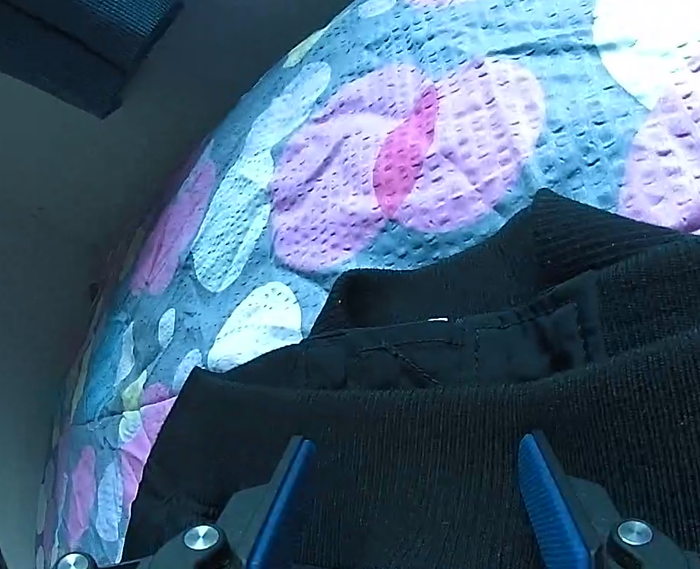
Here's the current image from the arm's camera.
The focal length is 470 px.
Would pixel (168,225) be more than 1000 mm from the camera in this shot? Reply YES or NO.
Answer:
NO.
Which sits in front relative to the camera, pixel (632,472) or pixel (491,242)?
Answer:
Pixel (632,472).
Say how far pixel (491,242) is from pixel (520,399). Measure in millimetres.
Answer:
~48 mm.
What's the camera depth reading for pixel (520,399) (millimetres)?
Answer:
~100 mm.
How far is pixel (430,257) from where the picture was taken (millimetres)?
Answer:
~157 mm.
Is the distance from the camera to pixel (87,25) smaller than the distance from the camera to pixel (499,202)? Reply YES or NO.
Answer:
NO.
